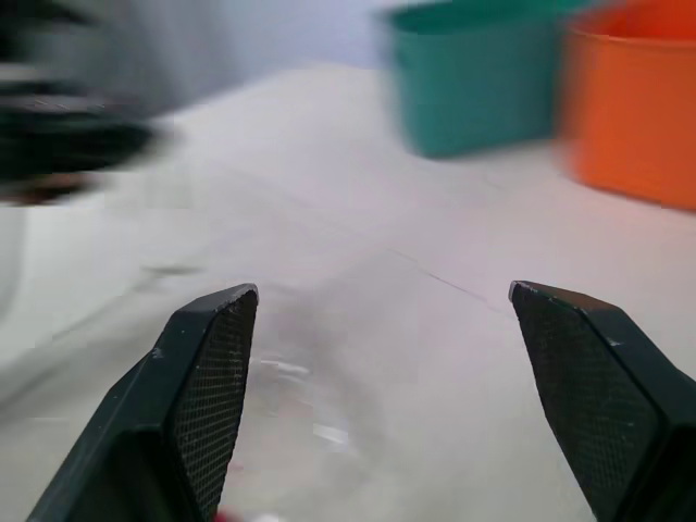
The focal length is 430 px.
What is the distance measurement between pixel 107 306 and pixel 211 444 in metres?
0.370

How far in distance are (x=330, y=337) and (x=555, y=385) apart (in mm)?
248

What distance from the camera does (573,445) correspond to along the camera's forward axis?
0.245 ft

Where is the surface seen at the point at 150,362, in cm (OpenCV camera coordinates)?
(-3.0, 1.5, 6.4)

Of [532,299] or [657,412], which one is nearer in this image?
[657,412]

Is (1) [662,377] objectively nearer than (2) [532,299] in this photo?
Yes

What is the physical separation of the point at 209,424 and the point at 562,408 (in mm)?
63

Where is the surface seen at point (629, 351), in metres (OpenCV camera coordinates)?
(0.043, 0.013, 0.064)

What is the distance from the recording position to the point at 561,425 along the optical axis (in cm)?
7.9

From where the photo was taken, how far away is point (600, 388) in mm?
67

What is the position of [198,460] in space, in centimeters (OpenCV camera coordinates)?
(-2.3, 3.0, 6.4)

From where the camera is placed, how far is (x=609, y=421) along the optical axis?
6.5 cm

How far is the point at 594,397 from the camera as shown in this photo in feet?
0.225

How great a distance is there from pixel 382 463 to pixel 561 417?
0.188m

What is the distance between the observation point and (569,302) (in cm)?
7.8

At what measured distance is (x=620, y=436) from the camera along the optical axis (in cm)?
6.3

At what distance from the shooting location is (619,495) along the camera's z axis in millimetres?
63

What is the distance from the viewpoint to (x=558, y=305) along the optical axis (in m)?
0.080

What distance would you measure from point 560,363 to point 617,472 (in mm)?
20

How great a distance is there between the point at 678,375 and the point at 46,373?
40.1 cm
